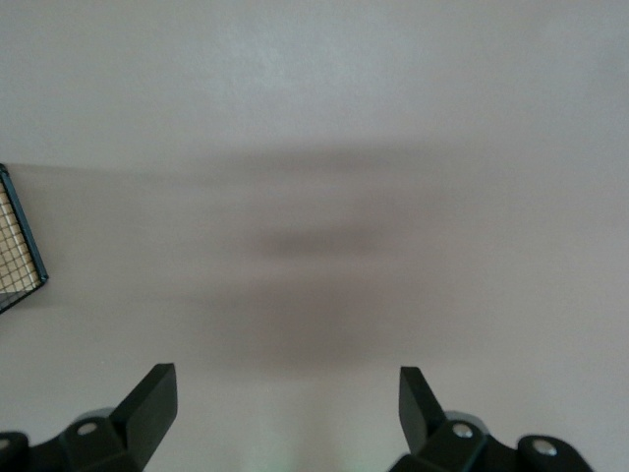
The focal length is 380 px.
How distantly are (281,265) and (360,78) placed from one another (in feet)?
0.810

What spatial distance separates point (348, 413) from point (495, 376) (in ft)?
0.755

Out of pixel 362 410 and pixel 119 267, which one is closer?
pixel 119 267

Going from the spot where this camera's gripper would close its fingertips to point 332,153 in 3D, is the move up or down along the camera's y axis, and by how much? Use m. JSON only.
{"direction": "up", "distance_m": 0.160}

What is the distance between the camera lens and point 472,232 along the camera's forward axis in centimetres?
49.3

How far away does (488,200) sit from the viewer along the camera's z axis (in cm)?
48.0

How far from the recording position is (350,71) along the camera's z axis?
426 mm

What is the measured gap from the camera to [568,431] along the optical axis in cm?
60.9

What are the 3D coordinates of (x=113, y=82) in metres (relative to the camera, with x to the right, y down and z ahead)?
(-0.228, -0.174, 0.423)

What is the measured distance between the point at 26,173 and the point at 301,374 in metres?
0.441

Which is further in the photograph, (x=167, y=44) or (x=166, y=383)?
(x=167, y=44)

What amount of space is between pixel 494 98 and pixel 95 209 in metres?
0.500

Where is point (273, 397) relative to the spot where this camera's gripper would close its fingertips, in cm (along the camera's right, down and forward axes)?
(-5.4, 18.1, 40.5)

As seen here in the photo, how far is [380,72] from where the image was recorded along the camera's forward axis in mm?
427

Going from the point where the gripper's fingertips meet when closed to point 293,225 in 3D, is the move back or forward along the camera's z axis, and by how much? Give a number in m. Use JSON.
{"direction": "forward", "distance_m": 0.319}

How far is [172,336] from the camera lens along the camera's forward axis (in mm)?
531

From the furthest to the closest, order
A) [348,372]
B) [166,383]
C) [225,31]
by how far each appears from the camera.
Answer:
[348,372] > [225,31] > [166,383]

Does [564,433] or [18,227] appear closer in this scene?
[18,227]

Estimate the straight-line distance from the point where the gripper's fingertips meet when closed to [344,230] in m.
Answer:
0.334

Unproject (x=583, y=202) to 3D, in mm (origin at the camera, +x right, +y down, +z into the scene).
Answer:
(342, -46, 484)

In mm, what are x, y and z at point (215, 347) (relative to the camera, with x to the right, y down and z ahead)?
(-144, 156, 538)

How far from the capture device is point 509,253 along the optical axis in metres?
0.504

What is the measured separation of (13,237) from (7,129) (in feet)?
0.422

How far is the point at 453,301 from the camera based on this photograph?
0.526 m

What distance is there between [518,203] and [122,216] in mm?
501

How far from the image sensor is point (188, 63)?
419mm

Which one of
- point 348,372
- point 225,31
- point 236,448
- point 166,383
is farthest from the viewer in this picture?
point 236,448
